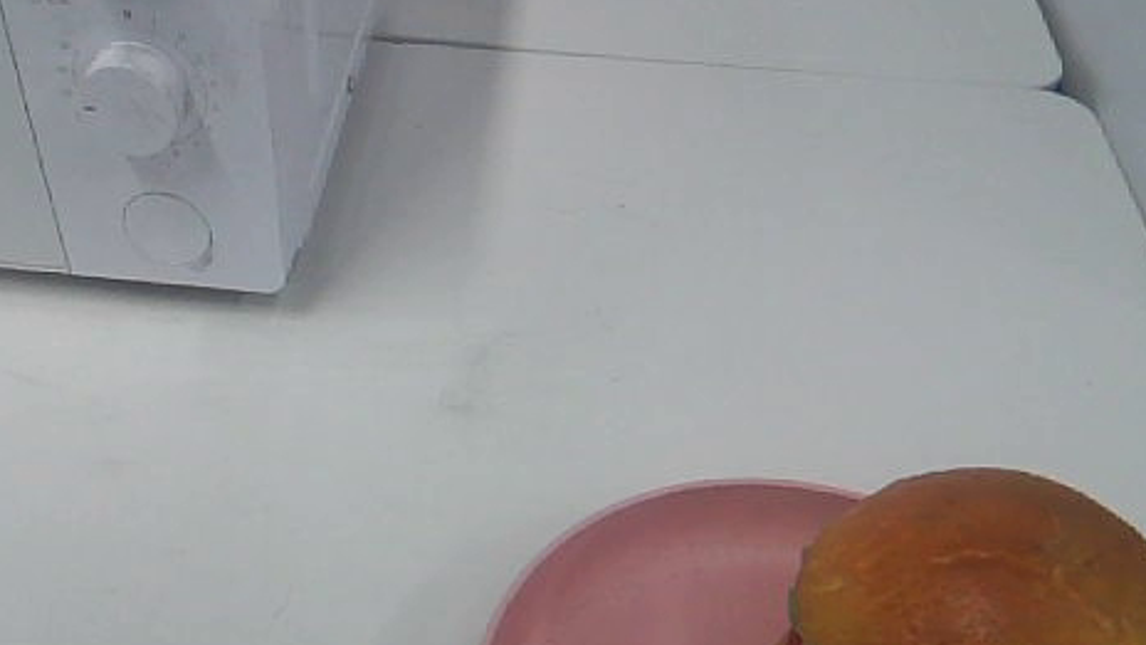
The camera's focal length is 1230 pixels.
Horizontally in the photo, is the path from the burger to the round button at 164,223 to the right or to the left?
left
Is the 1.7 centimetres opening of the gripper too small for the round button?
Yes
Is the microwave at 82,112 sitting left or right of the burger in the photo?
left
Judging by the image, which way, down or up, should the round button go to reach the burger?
down
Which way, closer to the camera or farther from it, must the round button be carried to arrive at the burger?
closer
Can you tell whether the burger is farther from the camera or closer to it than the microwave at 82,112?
closer
